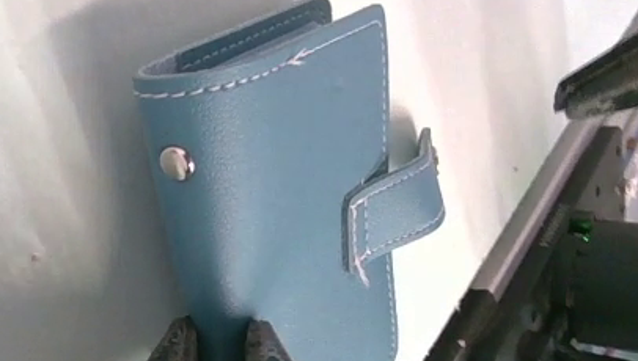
1. How much greater is the camera distance to point (575, 222) than to point (357, 5)? Report lengths in meters. Round it. Digits only.
0.14
2. What's the z-distance of point (616, 325) from the camera? Report lengths in meters. Round it. Digits only.
0.32
3. Is it the case that point (536, 284) lies farther from the camera than point (63, 170)?
yes
4. 0.072 meters: is point (381, 149) farther than that from the camera?
yes
5. Range to point (214, 244)? Report lengths in meters. Round it. Digits only.
0.13
